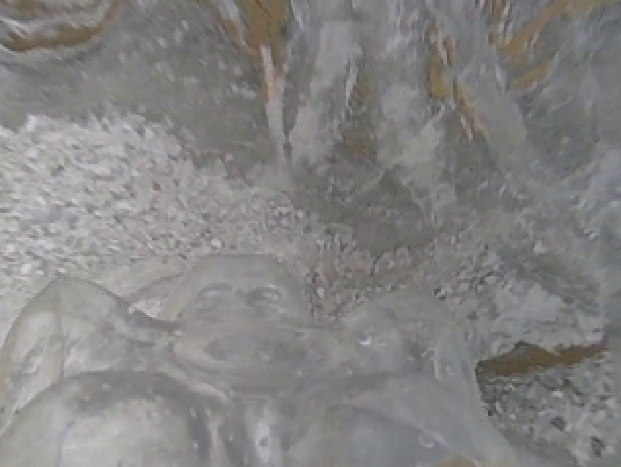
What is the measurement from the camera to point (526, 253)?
13.0 cm

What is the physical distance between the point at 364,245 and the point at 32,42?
0.089 meters

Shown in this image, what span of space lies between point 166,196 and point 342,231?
3.9cm

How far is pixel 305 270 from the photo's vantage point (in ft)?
0.475

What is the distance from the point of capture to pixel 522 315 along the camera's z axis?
13.1 centimetres

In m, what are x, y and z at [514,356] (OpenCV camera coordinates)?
(0.034, 0.021, 0.131)

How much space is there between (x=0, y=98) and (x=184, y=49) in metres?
0.050

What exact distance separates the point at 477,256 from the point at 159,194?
6.5 cm

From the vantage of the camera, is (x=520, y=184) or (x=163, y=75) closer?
(x=520, y=184)

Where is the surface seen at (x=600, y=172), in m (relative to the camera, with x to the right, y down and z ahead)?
(0.045, -0.009, 0.126)

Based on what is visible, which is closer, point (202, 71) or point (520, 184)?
point (520, 184)

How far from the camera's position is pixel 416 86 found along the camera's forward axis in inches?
5.37

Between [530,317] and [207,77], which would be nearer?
[530,317]

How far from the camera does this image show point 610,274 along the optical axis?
12.6 cm

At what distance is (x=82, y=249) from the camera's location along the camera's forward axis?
0.537 feet

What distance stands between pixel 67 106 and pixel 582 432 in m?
0.120

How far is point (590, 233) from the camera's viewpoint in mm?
127

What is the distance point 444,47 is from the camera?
13.5 centimetres

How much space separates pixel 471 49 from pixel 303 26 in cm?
3.1

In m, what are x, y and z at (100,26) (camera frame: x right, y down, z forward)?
(-0.045, -0.044, 0.160)

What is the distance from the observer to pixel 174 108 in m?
0.154
